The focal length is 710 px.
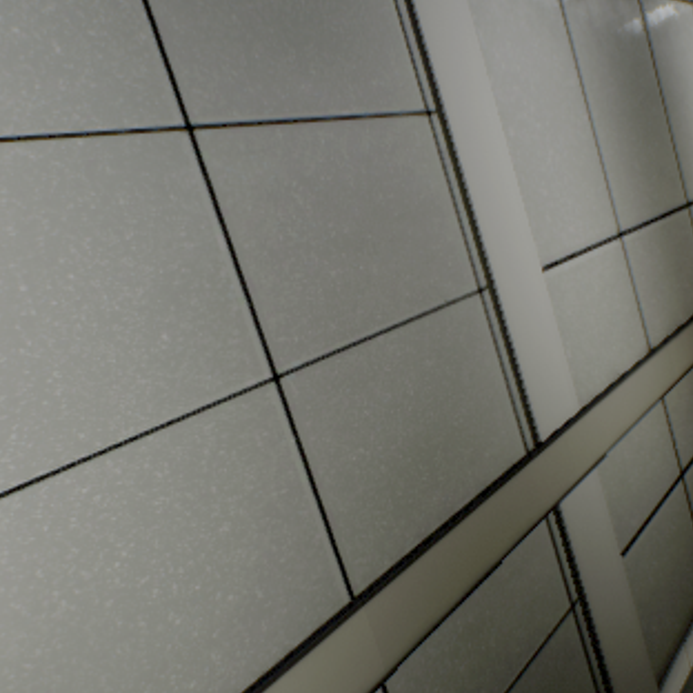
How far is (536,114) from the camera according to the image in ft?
8.04

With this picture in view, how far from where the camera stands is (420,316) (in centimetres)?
177

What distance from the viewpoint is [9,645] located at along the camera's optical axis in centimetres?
94

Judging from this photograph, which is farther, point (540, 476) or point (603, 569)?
point (603, 569)

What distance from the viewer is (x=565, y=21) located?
2761 mm

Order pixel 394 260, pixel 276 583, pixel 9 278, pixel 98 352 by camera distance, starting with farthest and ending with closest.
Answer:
pixel 394 260
pixel 276 583
pixel 98 352
pixel 9 278

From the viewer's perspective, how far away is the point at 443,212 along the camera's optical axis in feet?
6.32

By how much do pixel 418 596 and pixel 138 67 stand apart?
1.17 m

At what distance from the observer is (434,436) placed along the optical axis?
1719 millimetres

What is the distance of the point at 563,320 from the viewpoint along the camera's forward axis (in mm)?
2340

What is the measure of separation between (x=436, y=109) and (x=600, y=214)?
1.02 metres

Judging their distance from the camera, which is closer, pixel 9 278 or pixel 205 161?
pixel 9 278

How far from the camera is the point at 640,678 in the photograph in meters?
2.25

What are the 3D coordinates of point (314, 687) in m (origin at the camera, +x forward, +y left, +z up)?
(1.25, 0.06, -0.63)

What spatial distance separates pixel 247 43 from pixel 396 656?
4.24 ft

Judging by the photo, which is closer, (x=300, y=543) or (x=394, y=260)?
(x=300, y=543)

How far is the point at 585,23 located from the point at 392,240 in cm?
173

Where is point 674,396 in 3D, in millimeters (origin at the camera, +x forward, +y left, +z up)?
(2962, -1360, -220)

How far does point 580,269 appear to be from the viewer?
2503 millimetres

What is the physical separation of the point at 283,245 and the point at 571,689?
1513mm

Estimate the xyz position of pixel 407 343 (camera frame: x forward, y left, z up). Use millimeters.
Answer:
(1710, -146, 1)

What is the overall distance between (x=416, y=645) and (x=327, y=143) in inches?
43.9

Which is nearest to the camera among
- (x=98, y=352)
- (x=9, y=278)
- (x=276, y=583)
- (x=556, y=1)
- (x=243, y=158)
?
(x=9, y=278)
